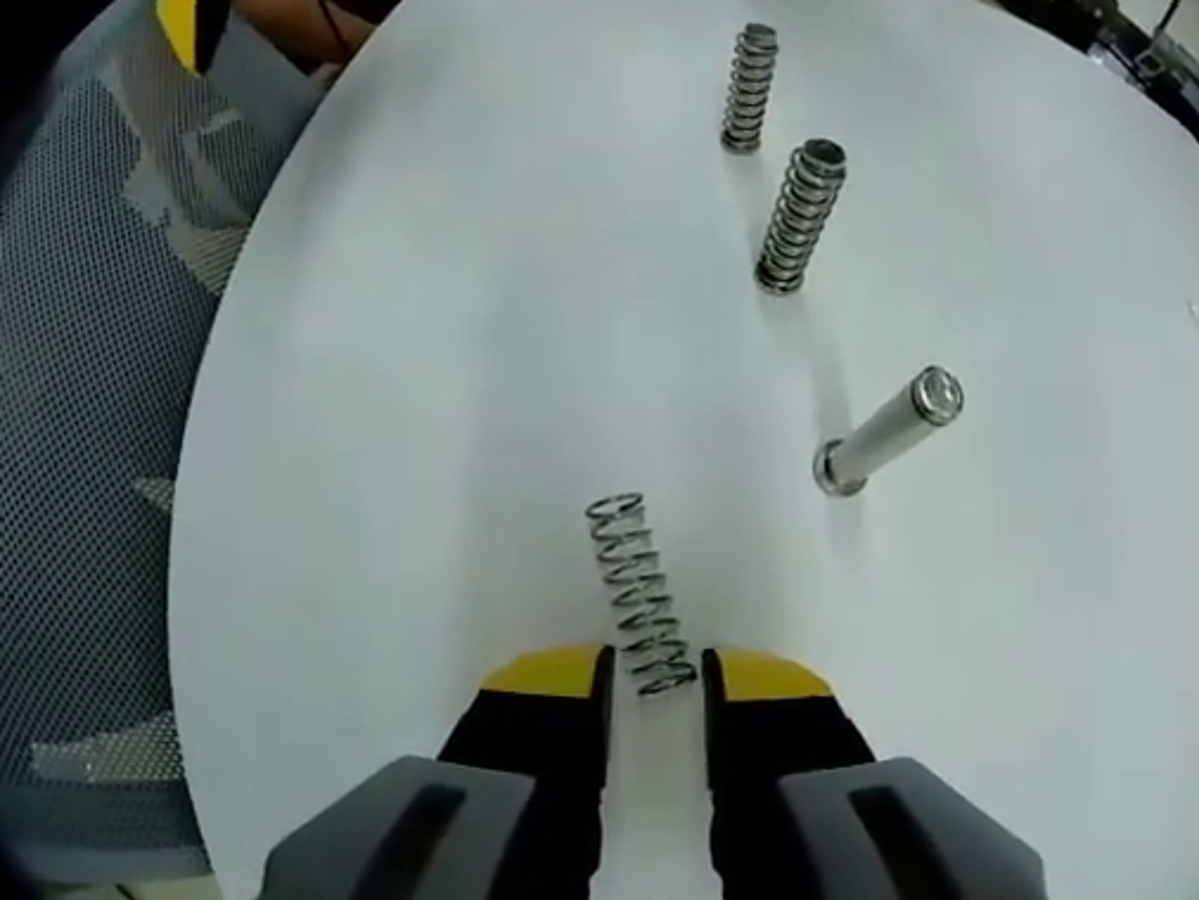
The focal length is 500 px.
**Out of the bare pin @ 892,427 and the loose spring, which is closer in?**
bare pin

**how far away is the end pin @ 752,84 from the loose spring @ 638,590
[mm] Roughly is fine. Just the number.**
178

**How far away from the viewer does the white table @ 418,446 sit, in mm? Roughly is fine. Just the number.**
142

